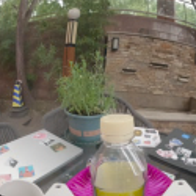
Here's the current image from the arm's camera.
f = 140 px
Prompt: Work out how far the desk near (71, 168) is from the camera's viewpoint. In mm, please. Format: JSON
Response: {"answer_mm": 331}

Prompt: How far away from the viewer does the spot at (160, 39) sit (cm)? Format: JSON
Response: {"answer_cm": 290.3}

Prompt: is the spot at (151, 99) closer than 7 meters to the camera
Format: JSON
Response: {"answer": true}

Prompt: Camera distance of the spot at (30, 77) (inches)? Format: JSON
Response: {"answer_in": 119.4}

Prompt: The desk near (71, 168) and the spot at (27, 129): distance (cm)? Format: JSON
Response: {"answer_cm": 215.3}

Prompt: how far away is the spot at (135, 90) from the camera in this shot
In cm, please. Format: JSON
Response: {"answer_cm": 321.0}

